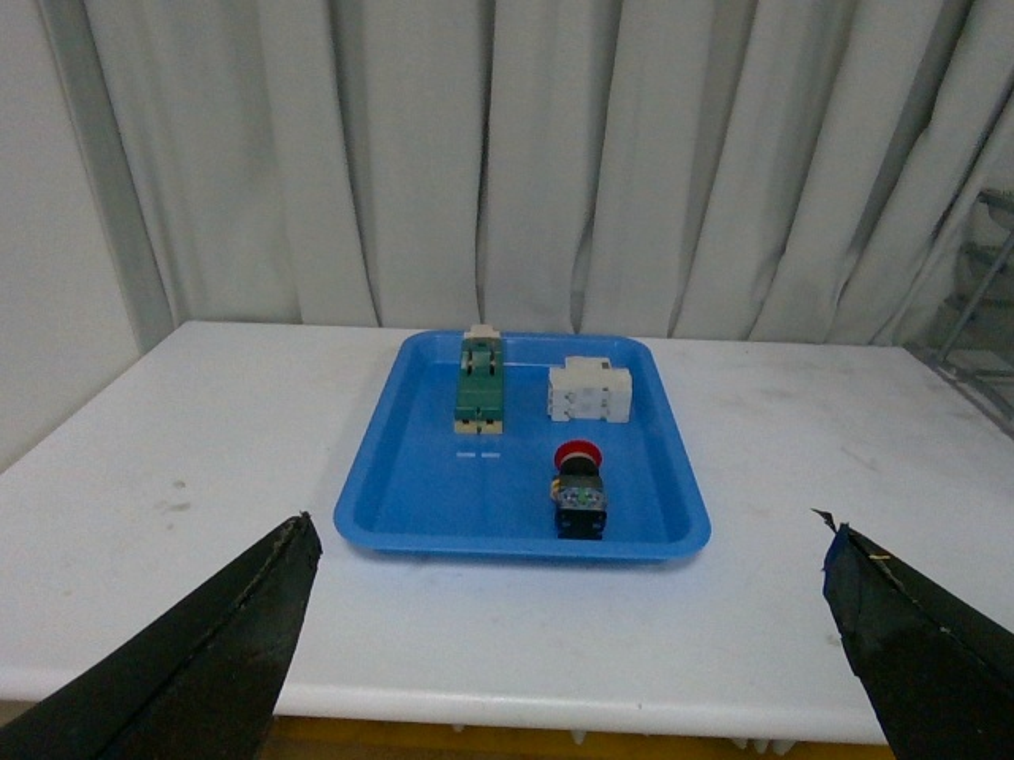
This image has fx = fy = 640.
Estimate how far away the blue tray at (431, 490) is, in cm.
51.6
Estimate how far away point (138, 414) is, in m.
0.600
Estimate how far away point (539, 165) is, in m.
0.631
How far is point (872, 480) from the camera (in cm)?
53.2
